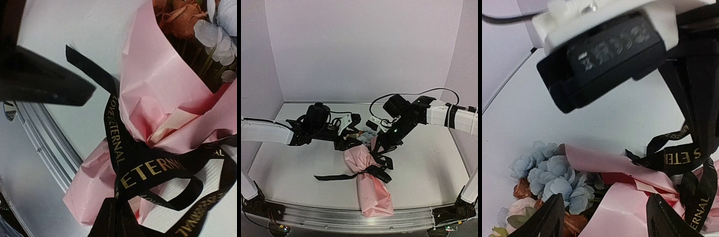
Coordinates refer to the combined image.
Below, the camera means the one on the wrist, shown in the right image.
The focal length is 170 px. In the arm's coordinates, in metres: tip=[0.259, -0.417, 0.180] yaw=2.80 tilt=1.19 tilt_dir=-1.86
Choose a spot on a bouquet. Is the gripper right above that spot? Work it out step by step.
Bouquet: pixel (602, 166)
Where the gripper would land: (618, 217)
Error right in the picture ≈ -0.020 m
Error up in the picture ≈ 0.067 m
Picture right, in the arm's axes = (cos(yaw), sin(yaw)) = (cos(2.80), sin(2.80)) = (-0.942, 0.335)
Picture up, in the arm's axes = (-sin(yaw), cos(yaw)) = (-0.335, -0.942)
Move = error right · picture right + error up · picture up = -0.020 · (-0.942, 0.335) + 0.067 · (-0.335, -0.942) = (-0.004, -0.070) m
Target = tip + move = (0.259, -0.417) + (-0.004, -0.070) = (0.255, -0.487) m
Distance to move = √((-0.004)² + (-0.070)²) = 0.070 m
Lined up (within 0.02 m)? 0.070 ≥ 0.02, so no
